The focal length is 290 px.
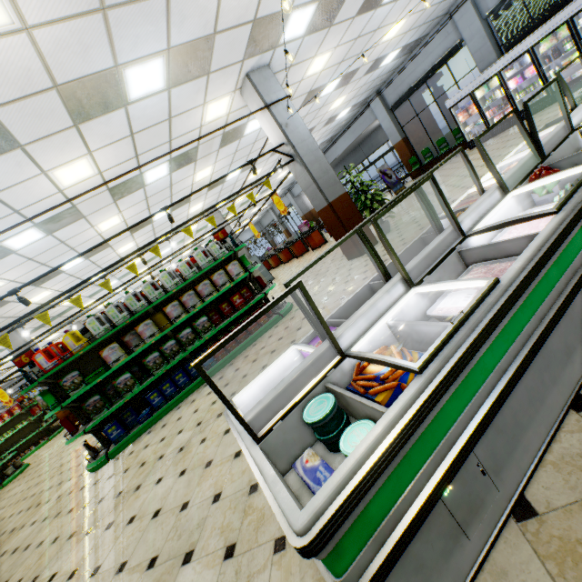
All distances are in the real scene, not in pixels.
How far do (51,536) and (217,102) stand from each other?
28.0 feet

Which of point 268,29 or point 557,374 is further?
point 268,29

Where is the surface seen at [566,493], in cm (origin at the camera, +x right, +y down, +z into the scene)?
(113, 83, 119)

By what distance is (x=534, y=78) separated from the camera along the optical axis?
34.0 feet

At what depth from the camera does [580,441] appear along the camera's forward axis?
131 centimetres

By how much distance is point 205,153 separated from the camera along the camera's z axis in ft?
29.7

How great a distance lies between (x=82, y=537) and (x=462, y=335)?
4707 mm

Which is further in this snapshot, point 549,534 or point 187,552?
point 187,552

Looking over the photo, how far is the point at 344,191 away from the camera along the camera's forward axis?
734cm

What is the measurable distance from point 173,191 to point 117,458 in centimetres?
822

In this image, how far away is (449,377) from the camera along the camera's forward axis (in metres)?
1.05

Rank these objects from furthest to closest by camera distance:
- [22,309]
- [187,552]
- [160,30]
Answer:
[22,309], [160,30], [187,552]

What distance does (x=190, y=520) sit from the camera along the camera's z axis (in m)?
2.48

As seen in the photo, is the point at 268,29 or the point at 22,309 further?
the point at 22,309

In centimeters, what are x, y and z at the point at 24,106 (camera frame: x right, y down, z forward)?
(-370, -255, 403)

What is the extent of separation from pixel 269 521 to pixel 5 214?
24.2 feet

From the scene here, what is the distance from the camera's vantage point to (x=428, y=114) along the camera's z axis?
1697 centimetres

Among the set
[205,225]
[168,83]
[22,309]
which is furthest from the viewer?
[205,225]

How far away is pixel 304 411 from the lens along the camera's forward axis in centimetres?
135

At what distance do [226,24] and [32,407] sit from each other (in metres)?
17.9

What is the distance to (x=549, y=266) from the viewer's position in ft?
4.50

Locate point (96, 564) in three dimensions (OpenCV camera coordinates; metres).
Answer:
(-1.84, 2.60, 2.76)

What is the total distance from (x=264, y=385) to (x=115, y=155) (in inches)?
261
